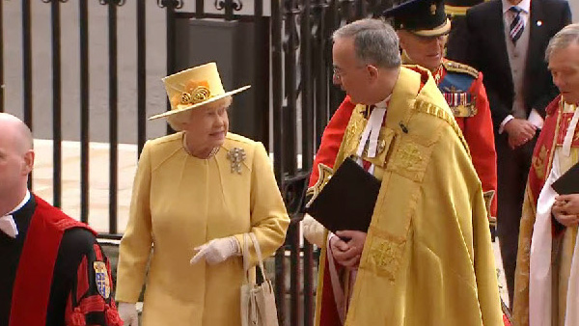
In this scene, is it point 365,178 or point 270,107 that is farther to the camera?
point 270,107

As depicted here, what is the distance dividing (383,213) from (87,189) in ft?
19.1

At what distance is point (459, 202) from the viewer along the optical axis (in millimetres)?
11508

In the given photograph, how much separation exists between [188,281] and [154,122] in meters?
16.8

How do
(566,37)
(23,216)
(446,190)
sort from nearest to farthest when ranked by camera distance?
(23,216) → (446,190) → (566,37)

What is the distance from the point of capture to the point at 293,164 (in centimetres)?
1538

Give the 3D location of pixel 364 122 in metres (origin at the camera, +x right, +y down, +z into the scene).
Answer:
(0.29, -0.15, 12.03)

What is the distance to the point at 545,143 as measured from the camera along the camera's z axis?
48.8ft

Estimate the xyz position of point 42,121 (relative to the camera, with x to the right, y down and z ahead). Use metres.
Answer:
(-2.39, -0.41, 30.37)

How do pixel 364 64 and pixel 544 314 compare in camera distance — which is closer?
pixel 364 64

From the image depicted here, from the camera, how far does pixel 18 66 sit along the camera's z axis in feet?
105

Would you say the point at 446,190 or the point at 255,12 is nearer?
the point at 446,190

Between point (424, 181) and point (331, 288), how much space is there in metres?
0.97

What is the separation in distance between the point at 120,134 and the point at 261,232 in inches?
635

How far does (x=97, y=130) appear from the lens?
95.9ft

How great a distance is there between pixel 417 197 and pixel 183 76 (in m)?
1.77

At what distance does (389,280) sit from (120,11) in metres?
21.6

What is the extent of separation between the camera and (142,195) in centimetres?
1300

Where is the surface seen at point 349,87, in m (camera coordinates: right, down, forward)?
(0.22, -0.28, 11.56)

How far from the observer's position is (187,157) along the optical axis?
13.0m

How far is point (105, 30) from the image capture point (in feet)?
111

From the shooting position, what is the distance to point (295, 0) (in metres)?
15.2

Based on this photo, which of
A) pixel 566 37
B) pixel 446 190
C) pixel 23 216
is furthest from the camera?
pixel 566 37
